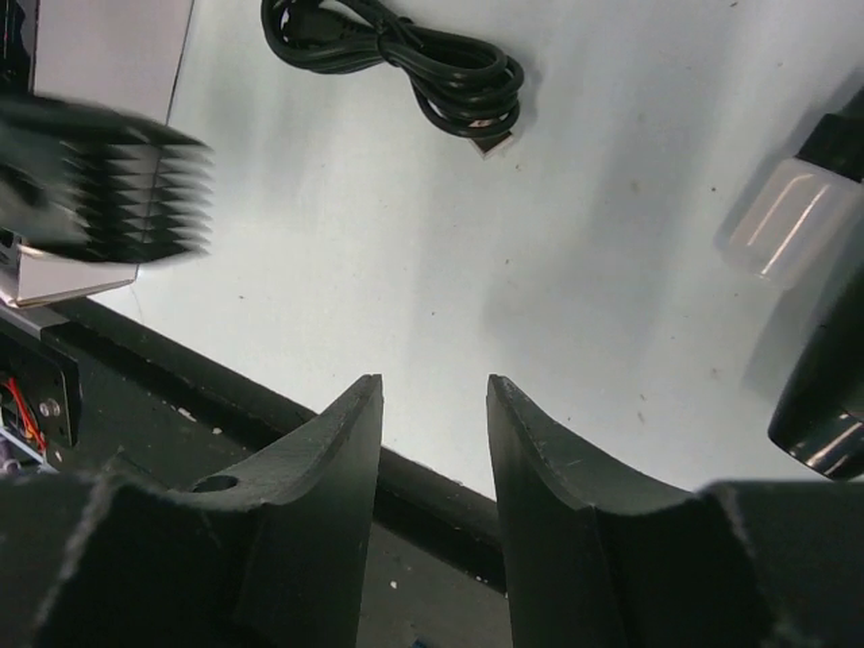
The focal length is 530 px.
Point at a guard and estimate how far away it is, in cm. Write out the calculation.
Location: (115, 182)
Opposite edges: (98, 261), (106, 108)
Apparent size = √((106 − 98)² + (261 − 108)²) = 153 px
True size ≈ 4.5 cm
Distance = focal length × true size ÷ apparent size = 530 × 4.5 ÷ 153 = 15.6 cm
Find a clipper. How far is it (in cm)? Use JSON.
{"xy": [821, 385], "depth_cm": 12.7}
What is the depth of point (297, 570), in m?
0.06
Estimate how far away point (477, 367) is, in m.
0.21
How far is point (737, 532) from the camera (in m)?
0.03
